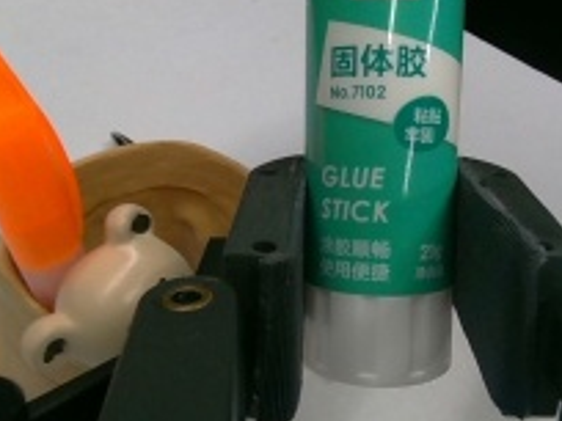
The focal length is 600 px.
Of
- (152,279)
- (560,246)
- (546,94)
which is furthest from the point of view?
(546,94)

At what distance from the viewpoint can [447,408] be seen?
22.8 centimetres

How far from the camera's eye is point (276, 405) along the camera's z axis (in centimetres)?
7.4

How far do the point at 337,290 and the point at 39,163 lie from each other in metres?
0.061

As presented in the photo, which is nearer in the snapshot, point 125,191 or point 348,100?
point 348,100

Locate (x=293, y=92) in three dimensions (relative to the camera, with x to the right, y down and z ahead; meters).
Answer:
(0.008, -0.071, 0.358)

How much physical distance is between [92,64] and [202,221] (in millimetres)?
176

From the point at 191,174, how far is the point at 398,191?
0.387ft

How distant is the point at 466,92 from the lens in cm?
40.4

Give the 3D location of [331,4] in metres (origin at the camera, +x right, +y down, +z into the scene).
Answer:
(0.007, -0.028, 0.082)

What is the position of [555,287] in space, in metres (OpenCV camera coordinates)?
(0.032, 0.009, 0.068)

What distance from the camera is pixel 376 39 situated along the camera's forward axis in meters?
0.079

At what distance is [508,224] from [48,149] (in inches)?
3.21

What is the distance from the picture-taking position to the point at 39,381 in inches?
5.12

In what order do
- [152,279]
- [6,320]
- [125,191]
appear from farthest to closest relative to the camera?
[125,191] → [6,320] → [152,279]

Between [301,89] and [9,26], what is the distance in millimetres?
166

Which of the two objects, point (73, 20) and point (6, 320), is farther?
point (73, 20)

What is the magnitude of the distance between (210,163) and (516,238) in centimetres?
12.8

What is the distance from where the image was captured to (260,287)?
7.0 cm

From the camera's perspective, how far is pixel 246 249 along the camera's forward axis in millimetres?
71

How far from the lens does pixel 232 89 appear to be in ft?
1.137

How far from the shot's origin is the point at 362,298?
8.5 centimetres

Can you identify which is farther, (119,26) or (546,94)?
(546,94)
